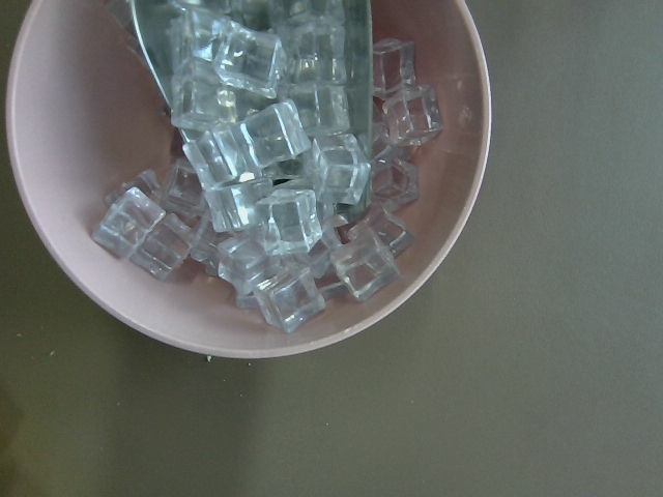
[request] From where the camera is, is the spot at pixel x=138, y=182 the more distant one compared to the spot at pixel x=338, y=95?
(1) No
(2) Yes
[reply] 2
[request] hey which is further back, the spot at pixel x=438, y=72 or the spot at pixel x=133, y=339
(1) the spot at pixel x=133, y=339
(2) the spot at pixel x=438, y=72
[reply] 1
[request] How much further away from here is the spot at pixel x=492, y=186 than the spot at pixel x=348, y=120?
(1) 8 cm
(2) 4 cm
(3) 15 cm
(4) 29 cm
[reply] 1
[request] Between the spot at pixel x=338, y=95 and the spot at pixel x=438, y=72, what's the distance?
(1) 3 cm
(2) 5 cm
[reply] 2
[request] Tell me the distance from the viewpoint to the spot at pixel x=111, y=343.
(1) 30 cm
(2) 48 cm
(3) 19 cm
(4) 12 cm
[reply] 1
[request] How far is the spot at pixel x=348, y=120 to the spot at pixel x=492, y=186?
(1) 23 cm
(2) 12 cm
[reply] 2
